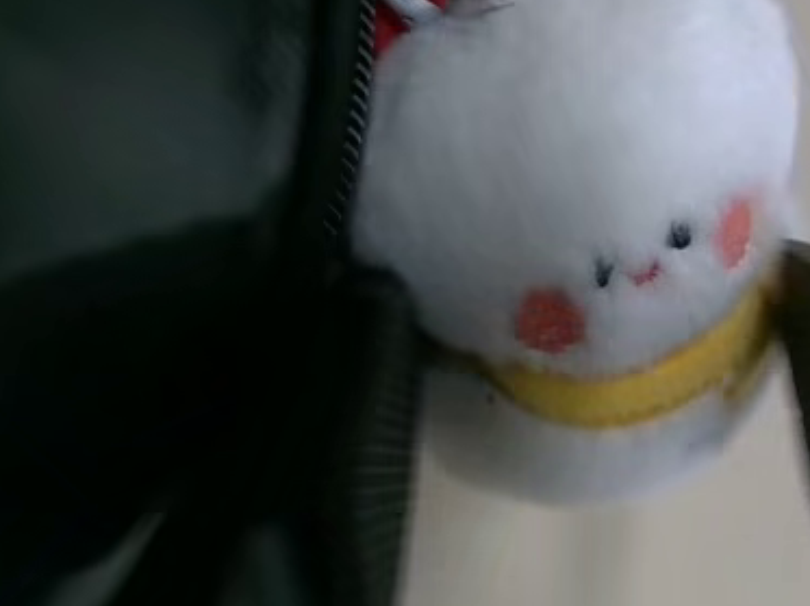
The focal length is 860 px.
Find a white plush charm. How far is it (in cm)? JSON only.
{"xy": [580, 253], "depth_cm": 8.2}
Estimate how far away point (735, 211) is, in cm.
8.5
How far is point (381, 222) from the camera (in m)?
0.09
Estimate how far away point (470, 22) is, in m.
0.09
